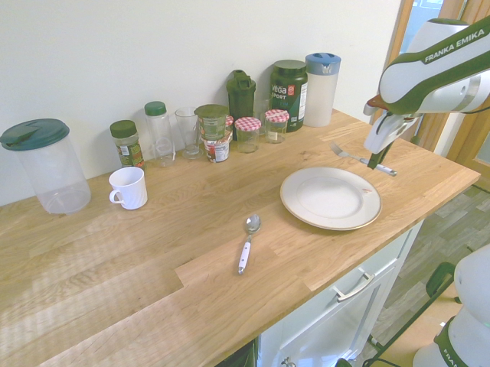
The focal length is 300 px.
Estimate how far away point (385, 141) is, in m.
0.66
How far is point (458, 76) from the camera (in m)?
0.42
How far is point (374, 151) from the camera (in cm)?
65.5
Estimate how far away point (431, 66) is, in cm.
44.8
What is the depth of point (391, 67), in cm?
51.6
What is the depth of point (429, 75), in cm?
45.2
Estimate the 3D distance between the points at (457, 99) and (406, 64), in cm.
10.6
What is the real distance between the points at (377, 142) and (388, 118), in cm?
5.2
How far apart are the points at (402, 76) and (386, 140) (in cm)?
19.1
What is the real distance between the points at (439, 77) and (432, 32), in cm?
15.8
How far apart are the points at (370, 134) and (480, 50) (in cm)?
26.9
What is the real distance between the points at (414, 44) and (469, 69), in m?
0.20
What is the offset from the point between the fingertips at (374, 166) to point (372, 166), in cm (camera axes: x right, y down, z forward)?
-0.9, 0.1, -1.1
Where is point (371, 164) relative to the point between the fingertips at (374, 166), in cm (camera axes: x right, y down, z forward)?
-1.1, -0.3, -1.2
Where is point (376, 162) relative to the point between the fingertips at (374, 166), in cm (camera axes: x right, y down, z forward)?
-0.6, -0.8, -2.8
